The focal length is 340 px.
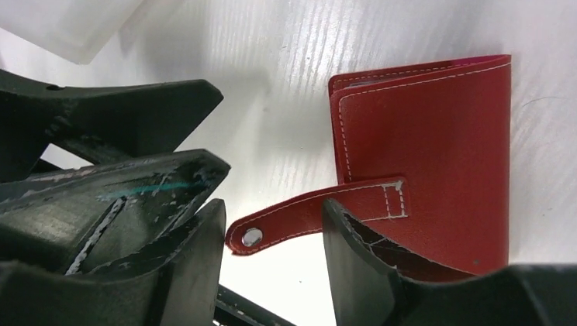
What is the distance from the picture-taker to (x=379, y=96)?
148 mm

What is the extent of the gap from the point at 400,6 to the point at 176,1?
12.9 cm

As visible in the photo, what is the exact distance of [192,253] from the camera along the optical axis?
0.089 meters

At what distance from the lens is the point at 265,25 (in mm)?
183

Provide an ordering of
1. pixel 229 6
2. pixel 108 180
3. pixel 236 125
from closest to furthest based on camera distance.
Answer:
1. pixel 108 180
2. pixel 229 6
3. pixel 236 125

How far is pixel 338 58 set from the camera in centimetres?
17.4

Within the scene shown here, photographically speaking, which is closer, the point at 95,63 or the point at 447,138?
the point at 447,138

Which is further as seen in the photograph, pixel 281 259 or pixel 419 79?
pixel 281 259

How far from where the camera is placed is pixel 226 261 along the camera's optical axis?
0.254 metres

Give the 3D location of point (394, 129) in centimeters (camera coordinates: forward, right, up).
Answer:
(15.1, 4.7, 1.5)

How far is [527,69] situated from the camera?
0.145 meters

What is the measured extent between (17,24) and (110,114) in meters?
0.082

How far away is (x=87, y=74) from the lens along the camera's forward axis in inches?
9.73

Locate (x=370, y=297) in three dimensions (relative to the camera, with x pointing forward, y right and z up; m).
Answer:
(0.074, 0.018, -0.030)

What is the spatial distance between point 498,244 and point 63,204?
0.587ft

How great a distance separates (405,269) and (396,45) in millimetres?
121

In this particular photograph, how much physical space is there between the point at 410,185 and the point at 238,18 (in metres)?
0.128

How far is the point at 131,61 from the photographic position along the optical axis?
0.744 ft

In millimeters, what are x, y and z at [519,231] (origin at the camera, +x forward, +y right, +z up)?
(166, 113, -33)

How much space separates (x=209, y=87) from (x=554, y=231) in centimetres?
17.8

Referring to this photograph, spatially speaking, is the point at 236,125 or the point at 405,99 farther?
the point at 236,125

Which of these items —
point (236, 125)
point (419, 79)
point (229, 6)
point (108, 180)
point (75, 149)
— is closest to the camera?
point (108, 180)

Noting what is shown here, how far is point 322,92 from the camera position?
18.2cm
